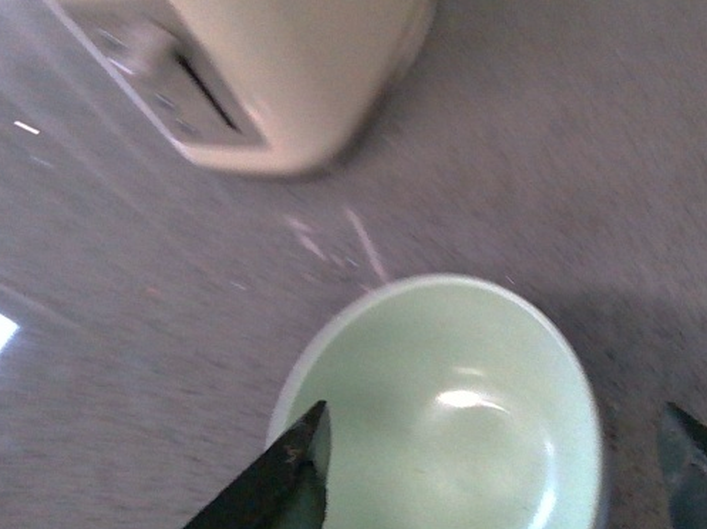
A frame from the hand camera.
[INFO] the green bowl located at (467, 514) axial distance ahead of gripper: 94 mm
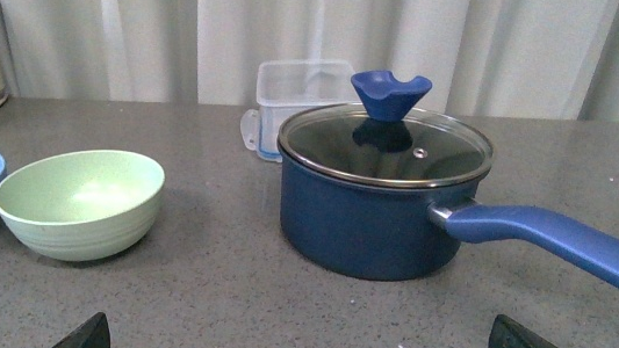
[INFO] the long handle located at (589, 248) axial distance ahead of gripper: 119 mm
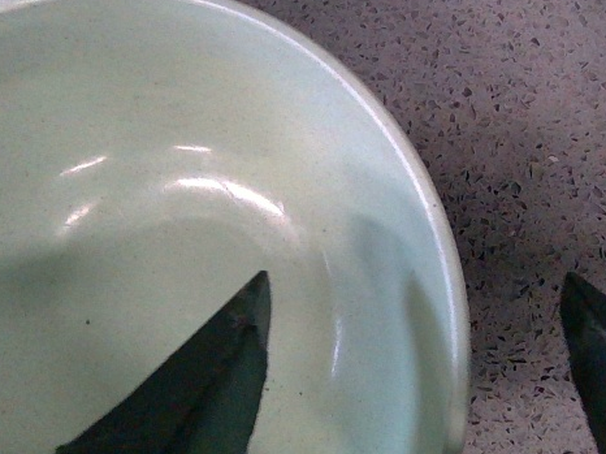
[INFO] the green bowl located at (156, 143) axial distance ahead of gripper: 40 mm
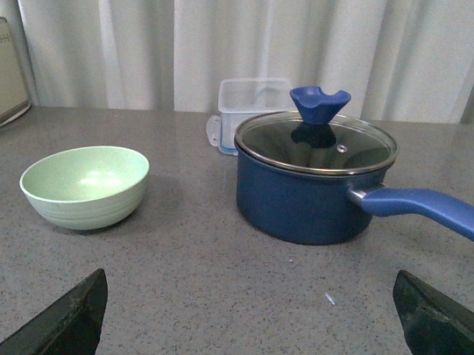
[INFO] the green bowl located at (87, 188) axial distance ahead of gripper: 308 mm
